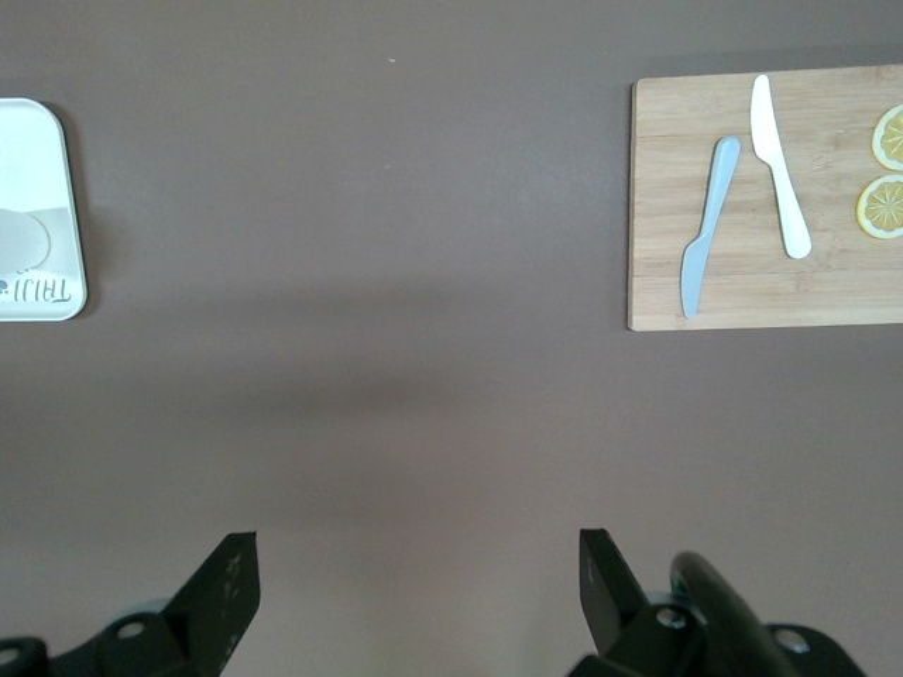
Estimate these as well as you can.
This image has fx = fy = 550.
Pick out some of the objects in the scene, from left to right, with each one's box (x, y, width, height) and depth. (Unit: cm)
1. white tray: [0, 99, 87, 223]; 56.8 cm
2. wooden cutting board: [628, 65, 275, 265]; 50.2 cm
3. light blue knife: [680, 137, 61, 180]; 50.7 cm
4. white knife: [751, 75, 60, 185]; 50.6 cm

